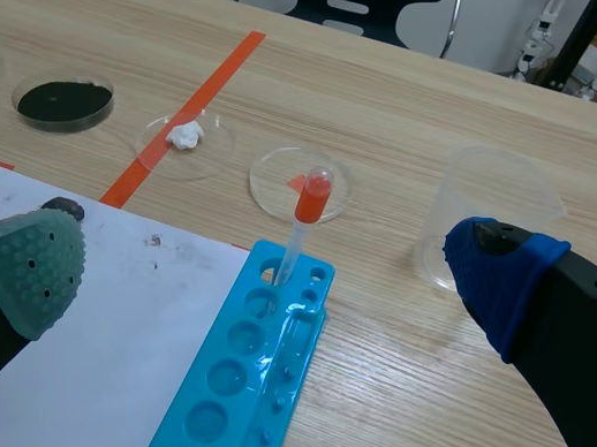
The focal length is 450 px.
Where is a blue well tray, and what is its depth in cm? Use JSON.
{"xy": [221, 409], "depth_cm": 23.8}
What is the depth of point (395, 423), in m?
0.280
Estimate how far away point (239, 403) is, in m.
0.242
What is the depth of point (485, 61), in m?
1.841
